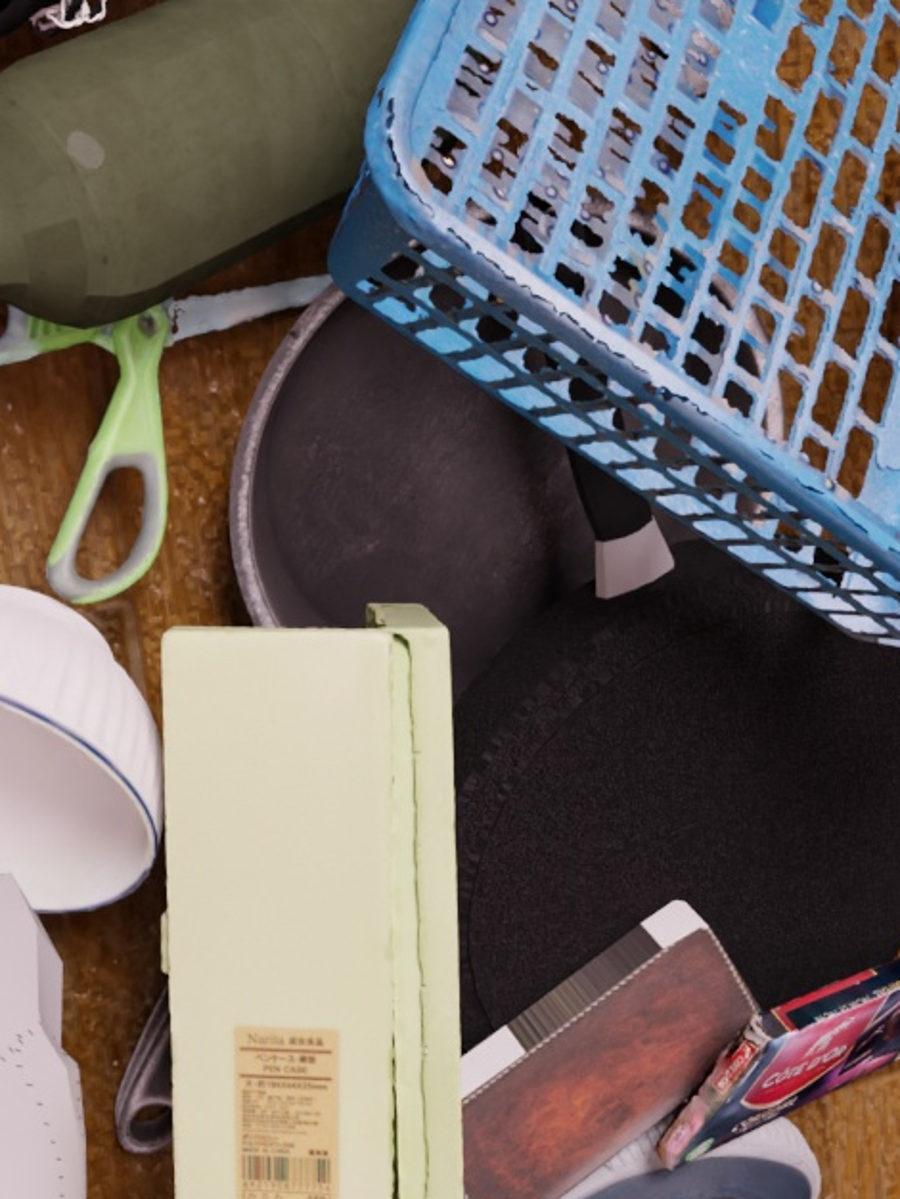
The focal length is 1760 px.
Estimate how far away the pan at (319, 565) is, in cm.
58.6
